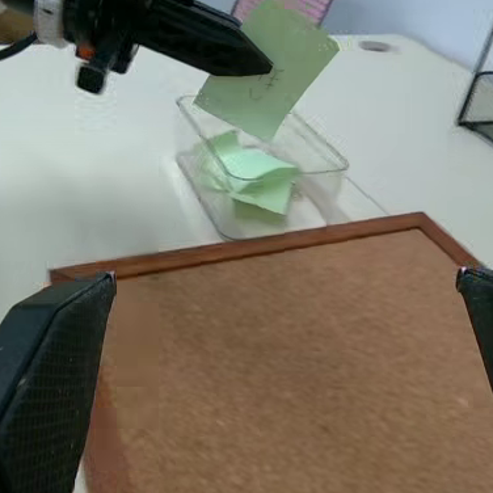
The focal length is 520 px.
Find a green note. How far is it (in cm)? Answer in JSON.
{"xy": [252, 102], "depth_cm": 28.6}
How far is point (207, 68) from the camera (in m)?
0.267
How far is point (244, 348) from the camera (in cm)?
28.1
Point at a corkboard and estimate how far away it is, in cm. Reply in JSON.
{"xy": [296, 397], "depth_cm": 25.8}
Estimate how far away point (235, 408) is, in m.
0.250
